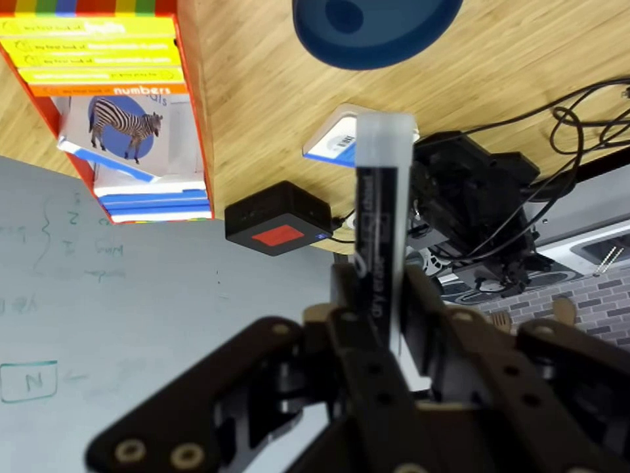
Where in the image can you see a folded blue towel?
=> No folded blue towel in view, so I can't say.
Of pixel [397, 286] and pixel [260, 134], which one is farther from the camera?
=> Pixel [260, 134].
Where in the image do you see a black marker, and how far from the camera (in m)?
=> [378, 203], 0.151 m
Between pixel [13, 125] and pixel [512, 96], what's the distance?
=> 0.535 m.
